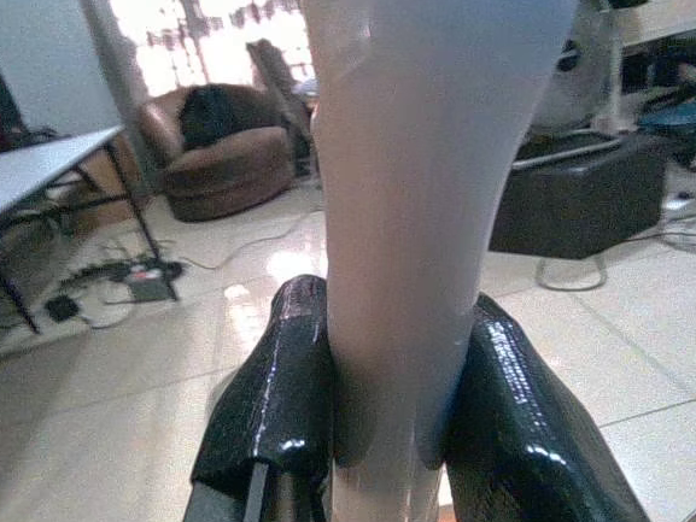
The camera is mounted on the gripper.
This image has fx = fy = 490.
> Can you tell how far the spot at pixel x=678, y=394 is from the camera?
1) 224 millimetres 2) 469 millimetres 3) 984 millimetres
3
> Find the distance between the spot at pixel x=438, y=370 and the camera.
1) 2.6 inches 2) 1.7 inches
1
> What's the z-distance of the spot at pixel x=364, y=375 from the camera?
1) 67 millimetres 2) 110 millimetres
1
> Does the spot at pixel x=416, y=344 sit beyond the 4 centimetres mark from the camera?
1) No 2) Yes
2
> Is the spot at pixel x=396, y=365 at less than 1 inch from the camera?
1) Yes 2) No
2
